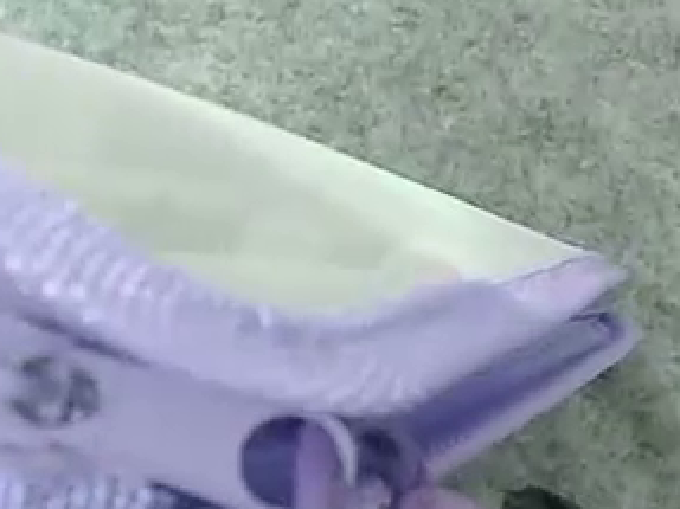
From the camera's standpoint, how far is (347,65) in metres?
0.31

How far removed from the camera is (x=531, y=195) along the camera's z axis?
0.28m

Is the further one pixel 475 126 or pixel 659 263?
pixel 475 126

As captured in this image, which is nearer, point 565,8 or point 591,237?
point 591,237

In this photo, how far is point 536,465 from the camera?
9.76 inches

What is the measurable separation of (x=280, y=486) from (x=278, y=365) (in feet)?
0.04

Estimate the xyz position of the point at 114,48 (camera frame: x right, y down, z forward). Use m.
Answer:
(-0.063, -0.058, 0.322)

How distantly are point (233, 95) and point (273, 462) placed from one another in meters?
0.21

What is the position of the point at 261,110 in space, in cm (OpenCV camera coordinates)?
(-2.1, -4.0, 30.6)

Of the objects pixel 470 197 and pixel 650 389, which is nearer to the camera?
pixel 650 389

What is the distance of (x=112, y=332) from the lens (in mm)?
98

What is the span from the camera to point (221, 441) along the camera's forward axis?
0.10m

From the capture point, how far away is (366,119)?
11.82 inches

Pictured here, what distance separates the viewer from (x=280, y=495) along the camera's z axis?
10.6 cm

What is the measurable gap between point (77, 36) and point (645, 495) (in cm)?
20.5

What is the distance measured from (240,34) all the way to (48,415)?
0.23 meters

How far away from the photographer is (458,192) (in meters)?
0.29

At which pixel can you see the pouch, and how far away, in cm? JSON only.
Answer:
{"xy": [131, 365], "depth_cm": 10.1}
